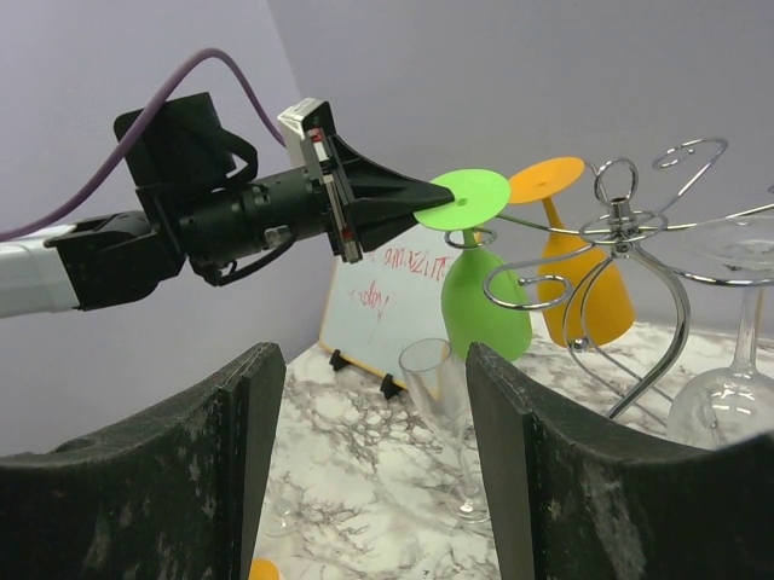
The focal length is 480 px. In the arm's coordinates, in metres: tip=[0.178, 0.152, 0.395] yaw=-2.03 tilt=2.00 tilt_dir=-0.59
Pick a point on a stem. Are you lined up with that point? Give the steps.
Stem: at (743, 363)
Where the gripper would land if lowered straight down: below the image
Error right in the image ≈ 0.178 m
Error up in the image ≈ 0.096 m
Image right, in the arm's axes = (cos(yaw), sin(yaw)) = (cos(-2.03), sin(-2.03)) = (-0.443, -0.896)
Image up, in the arm's axes = (-sin(yaw), cos(yaw)) = (0.896, -0.443)
Move = error right · image right + error up · image up = 0.178 · (-0.443, -0.896) + 0.096 · (0.896, -0.443) = (0.007, -0.202) m
New position = tip + move = (0.178, 0.152) + (0.007, -0.202) = (0.185, -0.050) m
Length of the move = √(0.007² + (-0.202)²) = 0.202 m
Lined up (within 0.02 m)? 0.202 ≥ 0.02, so no
